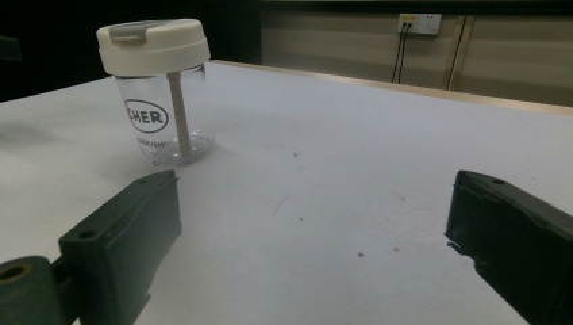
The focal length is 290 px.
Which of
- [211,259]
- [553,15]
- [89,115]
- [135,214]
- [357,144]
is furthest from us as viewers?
[553,15]

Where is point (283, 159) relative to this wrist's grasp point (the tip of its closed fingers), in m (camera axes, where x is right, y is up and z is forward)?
(-0.012, 0.009, 0.159)

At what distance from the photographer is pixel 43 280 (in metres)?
0.05

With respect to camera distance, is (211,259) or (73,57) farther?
(73,57)

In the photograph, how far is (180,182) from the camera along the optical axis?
24.8 centimetres

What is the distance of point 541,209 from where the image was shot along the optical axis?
0.07 metres

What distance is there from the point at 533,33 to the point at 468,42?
0.21m

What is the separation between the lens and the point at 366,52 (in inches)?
57.33

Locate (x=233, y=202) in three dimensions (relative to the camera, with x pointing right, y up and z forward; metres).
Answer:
(-0.040, -0.030, 0.222)

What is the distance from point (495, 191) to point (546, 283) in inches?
0.89

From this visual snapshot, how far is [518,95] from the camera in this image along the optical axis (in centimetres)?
121.4

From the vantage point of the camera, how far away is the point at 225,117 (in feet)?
1.18

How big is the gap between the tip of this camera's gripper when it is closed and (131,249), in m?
0.07

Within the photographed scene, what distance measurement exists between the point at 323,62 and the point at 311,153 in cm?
143.7

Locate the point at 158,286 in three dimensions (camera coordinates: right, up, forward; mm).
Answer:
(-71, -69, 163)

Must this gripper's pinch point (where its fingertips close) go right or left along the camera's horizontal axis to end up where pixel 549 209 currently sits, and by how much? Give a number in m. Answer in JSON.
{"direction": "right", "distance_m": 0.052}

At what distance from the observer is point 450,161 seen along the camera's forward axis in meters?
0.26

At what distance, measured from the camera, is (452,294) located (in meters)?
0.15

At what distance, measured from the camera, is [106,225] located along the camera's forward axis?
6.1 cm

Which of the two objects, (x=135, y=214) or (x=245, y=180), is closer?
(x=135, y=214)

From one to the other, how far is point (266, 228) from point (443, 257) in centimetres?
10.9

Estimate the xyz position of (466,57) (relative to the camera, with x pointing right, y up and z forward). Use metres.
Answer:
(0.783, 0.452, 1.262)

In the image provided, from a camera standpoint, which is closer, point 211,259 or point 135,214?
point 135,214

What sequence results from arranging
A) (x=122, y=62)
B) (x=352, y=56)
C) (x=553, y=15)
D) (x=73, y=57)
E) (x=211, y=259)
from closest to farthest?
(x=211, y=259) < (x=122, y=62) < (x=73, y=57) < (x=553, y=15) < (x=352, y=56)

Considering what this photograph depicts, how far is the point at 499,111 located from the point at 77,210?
43.6 centimetres

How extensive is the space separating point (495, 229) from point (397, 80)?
1.51 metres

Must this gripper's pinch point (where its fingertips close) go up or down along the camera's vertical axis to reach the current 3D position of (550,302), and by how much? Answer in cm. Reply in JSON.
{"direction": "down", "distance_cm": 2.4}
